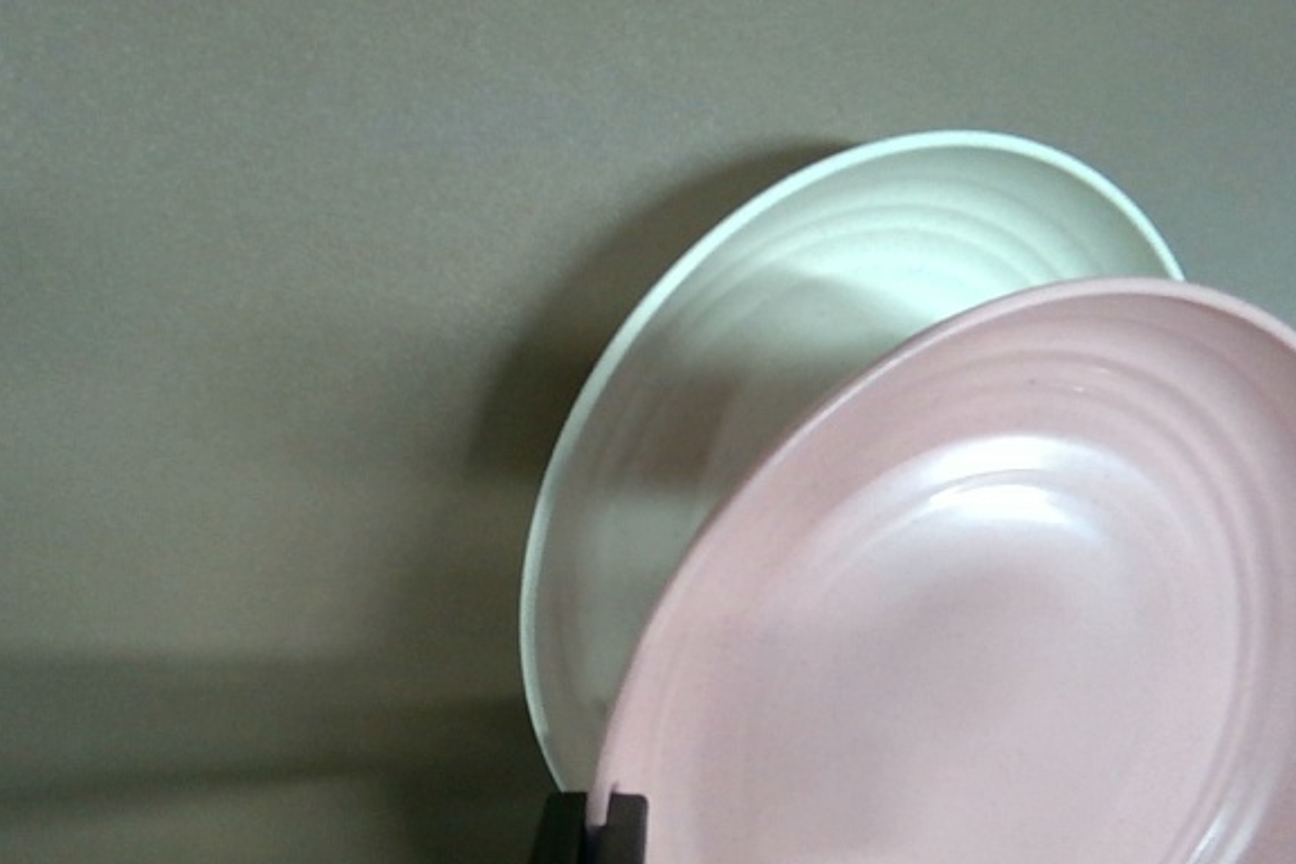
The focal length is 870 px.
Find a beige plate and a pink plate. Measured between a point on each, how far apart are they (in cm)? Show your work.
Beige plate: pixel (688, 402), depth ≈ 18.8 cm
Pink plate: pixel (1002, 672), depth ≈ 19.2 cm
Difference in the image plane ≈ 9.1 cm
Depth difference = 19.2 - 18.8 = 0.4 cm
Distance = √(difference in the image plane² + depth difference²) = √(9.1² + 0.4²) = 9.1 cm
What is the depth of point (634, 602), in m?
0.20
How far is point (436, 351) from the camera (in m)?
0.17
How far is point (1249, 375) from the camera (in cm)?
17.4
